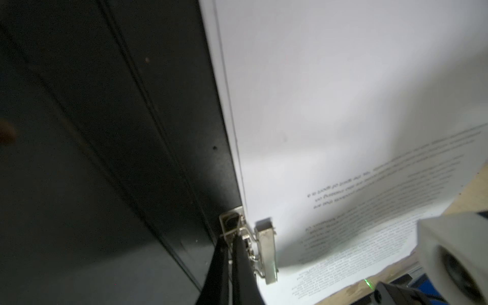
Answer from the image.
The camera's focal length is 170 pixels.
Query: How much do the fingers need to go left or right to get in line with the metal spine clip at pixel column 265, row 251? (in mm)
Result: The side offset from the fingertips to the metal spine clip at pixel column 265, row 251 works out to 19 mm right.
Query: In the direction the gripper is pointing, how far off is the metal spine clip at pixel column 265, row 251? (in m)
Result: In the gripper's forward direction, the gap from the tips to the metal spine clip at pixel column 265, row 251 measures 0.007 m.
